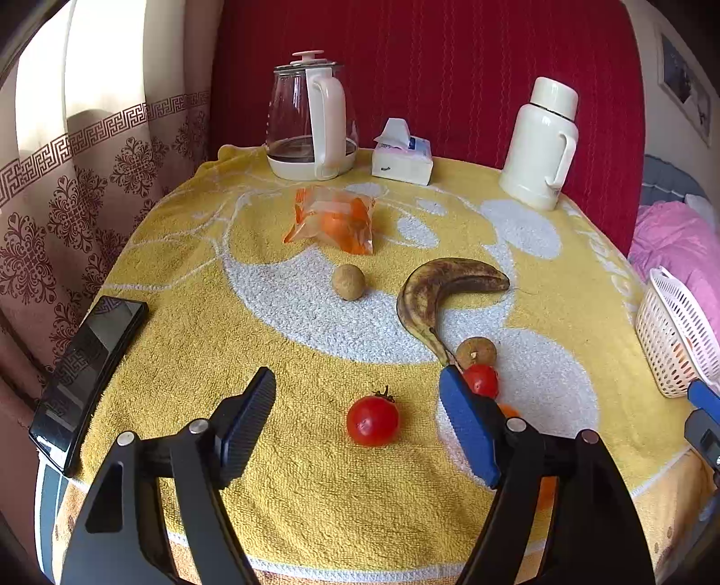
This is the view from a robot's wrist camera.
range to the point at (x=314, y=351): 18.5 centimeters
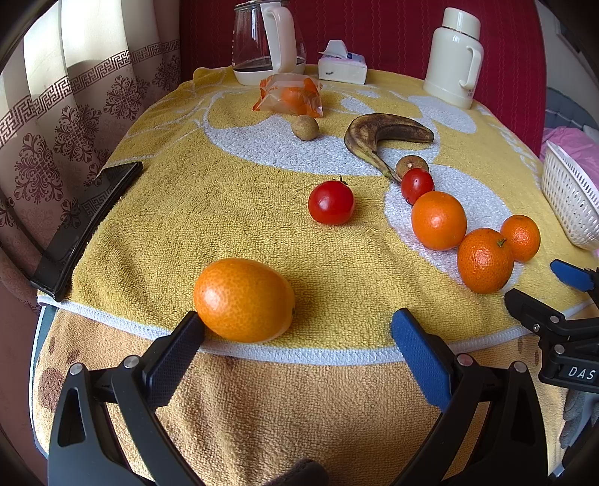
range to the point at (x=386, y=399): 8.5 centimeters
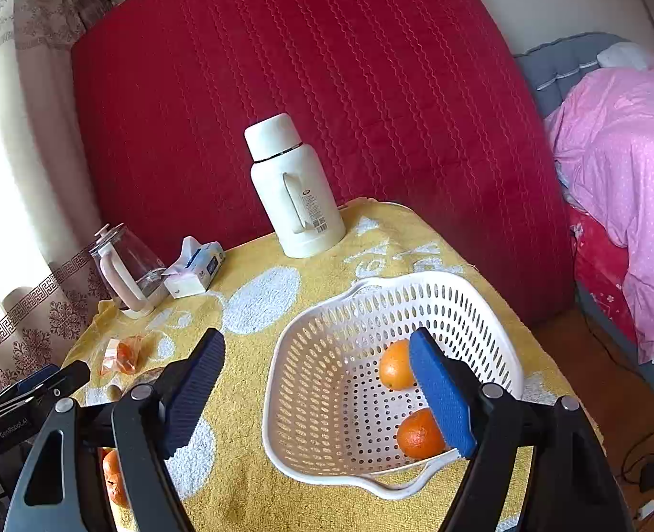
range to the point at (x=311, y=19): 74.1 centimeters
